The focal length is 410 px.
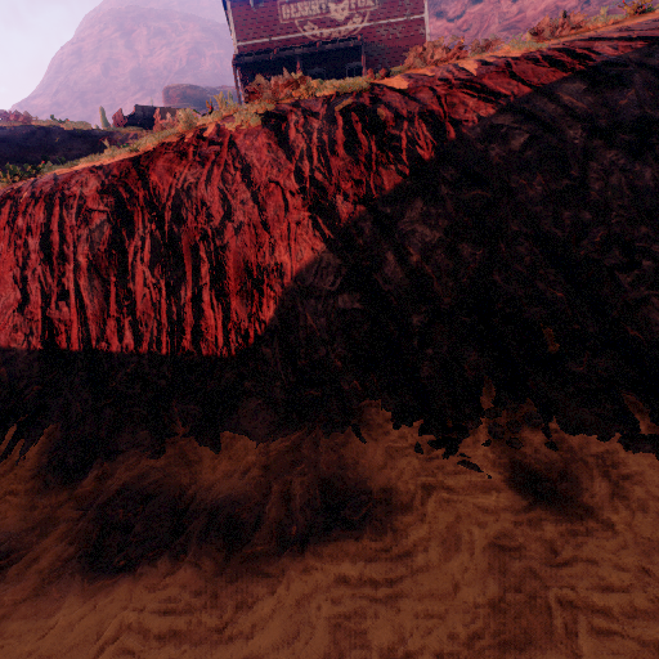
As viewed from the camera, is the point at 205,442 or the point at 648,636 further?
the point at 205,442

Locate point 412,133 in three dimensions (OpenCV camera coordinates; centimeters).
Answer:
(130, -314, 666)

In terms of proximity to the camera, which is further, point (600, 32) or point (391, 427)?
point (600, 32)

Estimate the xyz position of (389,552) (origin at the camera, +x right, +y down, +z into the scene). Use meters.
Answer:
(0.48, 1.84, 3.46)

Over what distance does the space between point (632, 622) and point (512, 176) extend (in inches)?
207

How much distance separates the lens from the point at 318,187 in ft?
21.0

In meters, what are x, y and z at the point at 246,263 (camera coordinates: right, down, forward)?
(-1.29, -1.02, 6.24)

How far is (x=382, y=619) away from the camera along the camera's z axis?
288 centimetres

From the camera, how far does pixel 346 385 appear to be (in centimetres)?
539

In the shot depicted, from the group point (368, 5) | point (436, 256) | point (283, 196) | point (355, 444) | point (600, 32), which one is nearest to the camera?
point (355, 444)

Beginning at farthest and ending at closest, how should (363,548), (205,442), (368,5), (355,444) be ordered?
1. (368,5)
2. (205,442)
3. (355,444)
4. (363,548)

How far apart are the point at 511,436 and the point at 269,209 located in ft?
14.9

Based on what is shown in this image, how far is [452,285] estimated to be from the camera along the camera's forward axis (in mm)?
5676

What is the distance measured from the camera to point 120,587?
3333 mm

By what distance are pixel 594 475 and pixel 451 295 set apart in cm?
257

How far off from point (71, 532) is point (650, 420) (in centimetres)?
597

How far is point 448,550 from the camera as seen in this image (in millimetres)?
3423

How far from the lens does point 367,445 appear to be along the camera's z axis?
15.3ft

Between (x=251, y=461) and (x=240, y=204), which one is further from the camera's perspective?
(x=240, y=204)

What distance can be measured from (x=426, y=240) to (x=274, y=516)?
13.5ft

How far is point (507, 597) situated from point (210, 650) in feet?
6.77

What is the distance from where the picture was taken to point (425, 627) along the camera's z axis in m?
2.79

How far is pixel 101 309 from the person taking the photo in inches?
256
